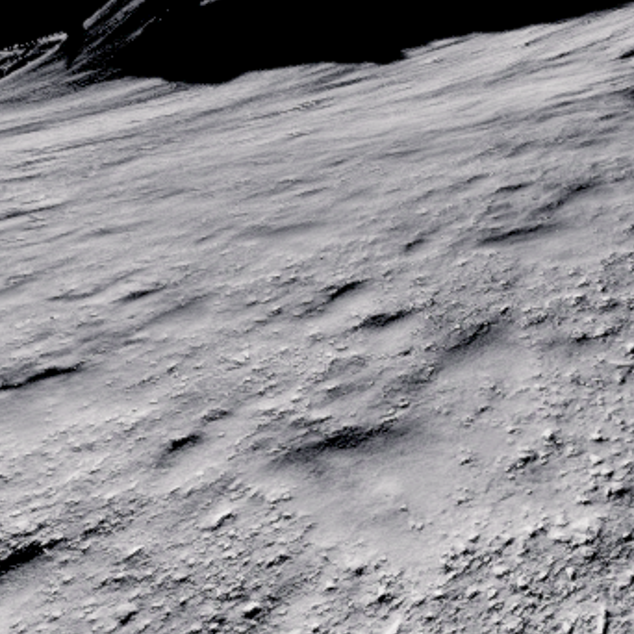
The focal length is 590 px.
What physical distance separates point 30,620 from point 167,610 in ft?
2.93

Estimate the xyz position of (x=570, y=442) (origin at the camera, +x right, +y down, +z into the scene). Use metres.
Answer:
(1.84, 0.90, 4.14)

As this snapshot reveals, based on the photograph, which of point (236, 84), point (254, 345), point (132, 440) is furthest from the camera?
point (236, 84)

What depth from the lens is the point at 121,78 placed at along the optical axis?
51.2 meters

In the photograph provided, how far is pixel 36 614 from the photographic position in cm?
425

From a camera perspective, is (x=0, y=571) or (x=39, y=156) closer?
(x=0, y=571)

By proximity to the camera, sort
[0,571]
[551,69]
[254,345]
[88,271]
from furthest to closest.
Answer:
1. [551,69]
2. [88,271]
3. [254,345]
4. [0,571]

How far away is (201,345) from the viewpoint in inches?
279

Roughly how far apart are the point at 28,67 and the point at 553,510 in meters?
91.9

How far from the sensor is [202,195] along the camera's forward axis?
13496 millimetres

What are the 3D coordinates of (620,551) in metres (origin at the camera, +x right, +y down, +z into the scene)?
(1.74, 1.34, 3.29)

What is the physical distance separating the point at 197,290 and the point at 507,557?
239 inches

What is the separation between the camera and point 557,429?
4.30 metres

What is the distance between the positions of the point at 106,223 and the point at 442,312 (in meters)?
9.17

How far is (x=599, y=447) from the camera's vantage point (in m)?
4.01

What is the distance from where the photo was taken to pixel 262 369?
6222 millimetres

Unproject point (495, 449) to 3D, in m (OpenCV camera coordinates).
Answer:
(1.33, 0.97, 4.31)

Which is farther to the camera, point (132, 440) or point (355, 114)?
point (355, 114)

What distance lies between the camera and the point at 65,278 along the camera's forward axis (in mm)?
10524

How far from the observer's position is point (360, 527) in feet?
13.3

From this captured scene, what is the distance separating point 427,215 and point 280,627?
6.59 metres

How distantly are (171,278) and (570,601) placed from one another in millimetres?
7354

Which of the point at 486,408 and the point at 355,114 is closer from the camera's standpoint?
the point at 486,408
